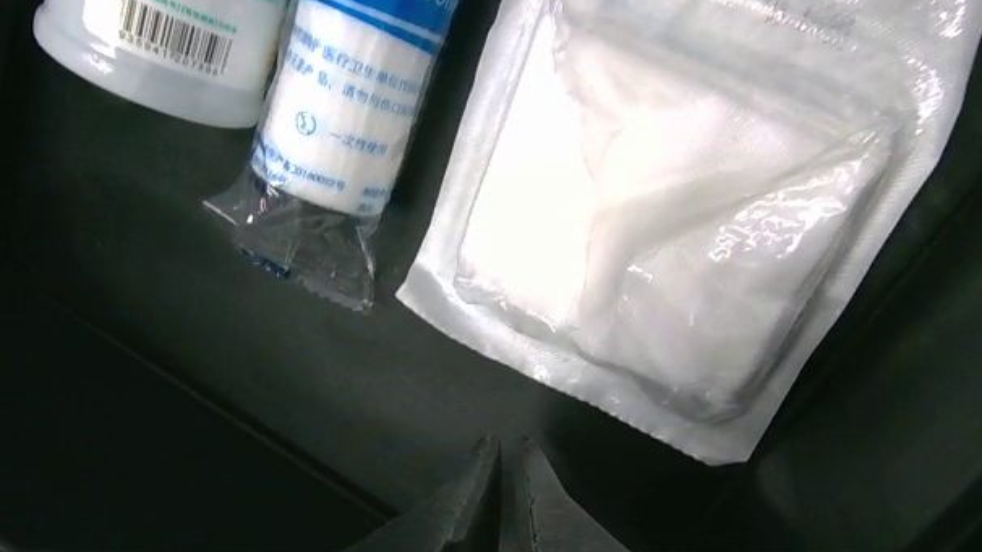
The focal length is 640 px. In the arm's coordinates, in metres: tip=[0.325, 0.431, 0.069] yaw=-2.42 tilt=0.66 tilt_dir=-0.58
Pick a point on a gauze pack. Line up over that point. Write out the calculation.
Gauze pack: at (686, 169)
Where the gripper would land: (534, 414)
Error right in the image ≈ 0.037 m
Error up in the image ≈ 0.063 m
Image right, in the arm's axes = (cos(yaw), sin(yaw)) = (cos(-2.42), sin(-2.42)) = (-0.751, -0.661)
Image up, in the arm's axes = (-sin(yaw), cos(yaw)) = (0.661, -0.751)
Move = error right · image right + error up · image up = 0.037 · (-0.751, -0.661) + 0.063 · (0.661, -0.751) = (0.014, -0.072) m
Goal = tip + move = (0.325, 0.431) + (0.014, -0.072) = (0.339, 0.359) m
Length of the move = √(0.014² + (-0.072)²) = 0.073 m
Already lined up (within 0.02 m)? 0.073 ≥ 0.02, so no
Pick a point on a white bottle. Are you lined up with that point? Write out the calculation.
White bottle: at (188, 52)
Where the gripper would land: (534, 414)
Error right in the image ≈ -0.059 m
Error up in the image ≈ 0.085 m
Image right, in the arm's axes = (cos(yaw), sin(yaw)) = (cos(-2.42), sin(-2.42)) = (-0.751, -0.661)
Image up, in the arm's axes = (-sin(yaw), cos(yaw)) = (0.661, -0.751)
Move = error right · image right + error up · image up = -0.059 · (-0.751, -0.661) + 0.085 · (0.661, -0.751) = (0.100, -0.025) m
Goal = tip + move = (0.325, 0.431) + (0.100, -0.025) = (0.425, 0.406) m
Length of the move = √(0.100² + (-0.025)²) = 0.103 m
Lined up (within 0.02 m)? 0.103 ≥ 0.02, so no
